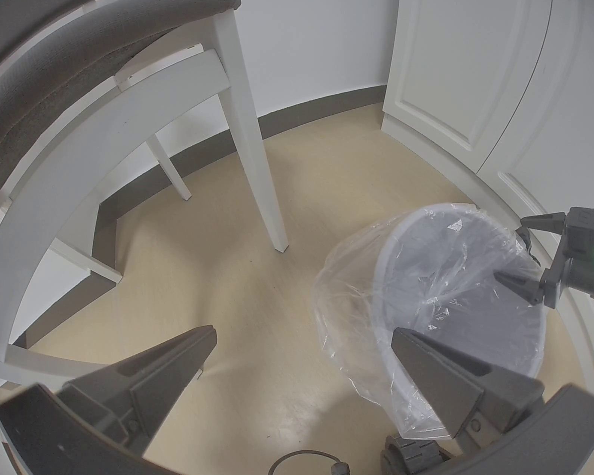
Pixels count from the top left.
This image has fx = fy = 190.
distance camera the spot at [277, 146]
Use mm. Roughly 661 millimeters.
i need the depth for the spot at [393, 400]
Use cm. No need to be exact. About 11 centimeters.
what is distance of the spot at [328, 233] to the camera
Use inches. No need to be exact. Estimated at 18 inches.
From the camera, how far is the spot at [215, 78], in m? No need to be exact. The spot at [215, 78] sits about 0.13 meters away.
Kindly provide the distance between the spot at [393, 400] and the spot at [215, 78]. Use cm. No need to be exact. Approximately 31 centimeters.
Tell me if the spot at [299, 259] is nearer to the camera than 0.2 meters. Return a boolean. False
